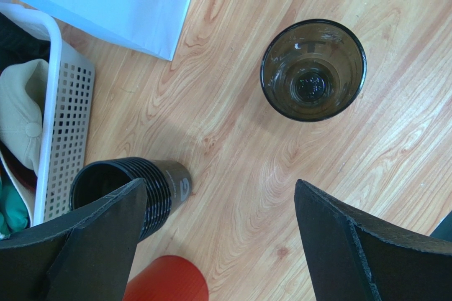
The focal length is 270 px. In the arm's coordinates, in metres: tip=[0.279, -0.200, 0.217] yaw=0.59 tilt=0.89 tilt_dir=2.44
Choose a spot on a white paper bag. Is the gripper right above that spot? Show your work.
White paper bag: at (138, 24)
Going straight down, the gripper lands at: (273, 162)
Error right in the picture ≈ -0.131 m
Error up in the picture ≈ 0.151 m
Picture right, in the arm's axes = (cos(yaw), sin(yaw)) = (cos(0.59), sin(0.59)) = (0.831, 0.556)
Picture up, in the arm's axes = (-sin(yaw), cos(yaw)) = (-0.556, 0.831)
Move = error right × picture right + error up × picture up = -0.131 × (0.831, 0.556) + 0.151 × (-0.556, 0.831) = (-0.193, 0.053) m
New position = tip + move = (0.279, -0.200) + (-0.193, 0.053) = (0.086, -0.147) m
Distance to move = √((-0.193)² + 0.053²) = 0.200 m
Lined up (within 0.02 m)? 0.200 ≥ 0.02, so no
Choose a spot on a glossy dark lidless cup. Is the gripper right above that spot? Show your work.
Glossy dark lidless cup: at (313, 67)
Going straight down, the gripper lands at: (273, 162)
Error right in the picture ≈ 0.047 m
Error up in the picture ≈ 0.114 m
Picture right, in the arm's axes = (cos(yaw), sin(yaw)) = (cos(0.59), sin(0.59)) = (0.831, 0.556)
Picture up, in the arm's axes = (-sin(yaw), cos(yaw)) = (-0.556, 0.831)
Move = error right × picture right + error up × picture up = 0.047 × (0.831, 0.556) + 0.114 × (-0.556, 0.831) = (-0.024, 0.121) m
New position = tip + move = (0.279, -0.200) + (-0.024, 0.121) = (0.255, -0.079) m
Distance to move = √((-0.024)² + 0.121²) = 0.123 m
Lined up (within 0.02 m)? 0.123 ≥ 0.02, so no
